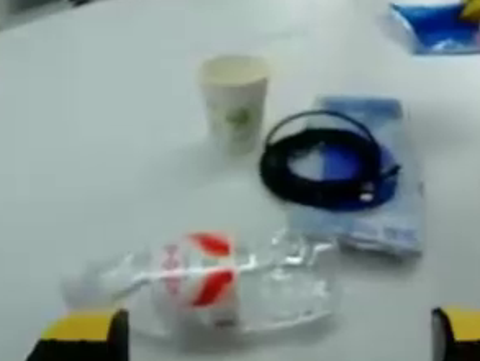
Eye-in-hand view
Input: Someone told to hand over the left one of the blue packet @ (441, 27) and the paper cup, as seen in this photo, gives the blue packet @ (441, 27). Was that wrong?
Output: Yes
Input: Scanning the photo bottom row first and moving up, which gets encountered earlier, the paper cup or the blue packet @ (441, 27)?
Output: The paper cup
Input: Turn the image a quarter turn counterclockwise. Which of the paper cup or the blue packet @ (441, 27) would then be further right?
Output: The paper cup
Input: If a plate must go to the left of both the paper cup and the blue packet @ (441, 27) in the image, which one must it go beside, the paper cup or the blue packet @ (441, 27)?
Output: The paper cup
